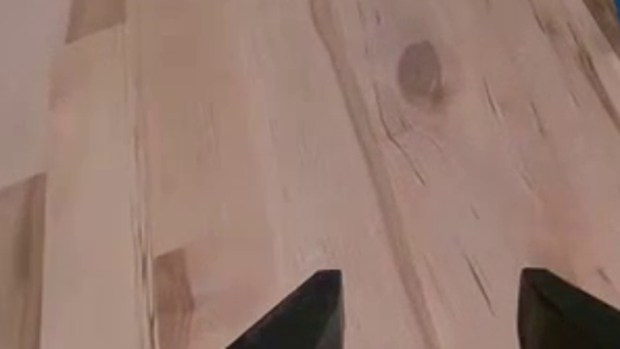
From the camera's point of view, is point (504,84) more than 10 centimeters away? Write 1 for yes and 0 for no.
1
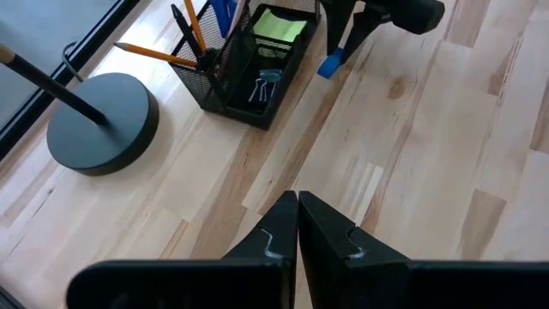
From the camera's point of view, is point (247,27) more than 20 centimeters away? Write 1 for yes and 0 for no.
1
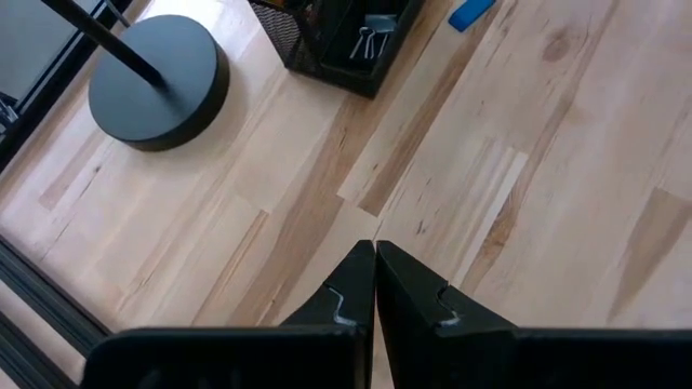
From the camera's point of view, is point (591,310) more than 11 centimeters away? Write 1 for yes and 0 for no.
1
